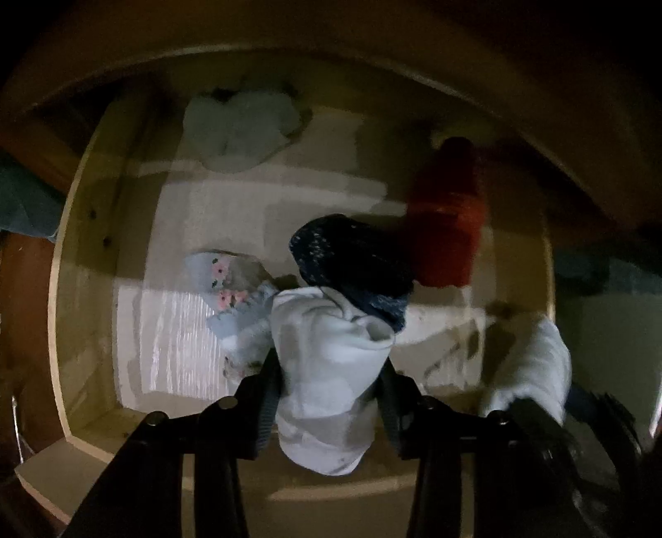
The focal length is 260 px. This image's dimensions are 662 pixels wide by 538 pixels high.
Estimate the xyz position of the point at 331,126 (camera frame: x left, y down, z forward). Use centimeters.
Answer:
(-0.4, -13.8, 19.0)

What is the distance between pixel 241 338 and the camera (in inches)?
5.27

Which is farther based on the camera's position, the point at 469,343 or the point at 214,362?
the point at 469,343

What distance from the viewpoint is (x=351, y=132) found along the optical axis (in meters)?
0.193

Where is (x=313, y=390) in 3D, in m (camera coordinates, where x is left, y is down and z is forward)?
(0.005, 0.042, 0.095)

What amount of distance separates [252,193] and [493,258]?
8.91 inches

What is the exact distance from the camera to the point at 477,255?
0.207m

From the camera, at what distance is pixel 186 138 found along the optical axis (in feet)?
0.535

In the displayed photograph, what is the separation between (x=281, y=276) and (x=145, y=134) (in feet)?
0.572

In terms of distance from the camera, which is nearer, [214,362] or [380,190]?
[214,362]

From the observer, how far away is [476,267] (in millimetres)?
205

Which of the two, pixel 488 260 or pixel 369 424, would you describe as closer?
pixel 369 424

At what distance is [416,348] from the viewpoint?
0.185m

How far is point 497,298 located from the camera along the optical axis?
20.8cm

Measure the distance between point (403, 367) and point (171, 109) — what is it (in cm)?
30.4

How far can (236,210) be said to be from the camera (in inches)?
6.66

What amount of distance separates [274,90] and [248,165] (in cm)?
6.4

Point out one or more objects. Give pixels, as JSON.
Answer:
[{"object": "open wooden drawer", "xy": [70, 257]}]
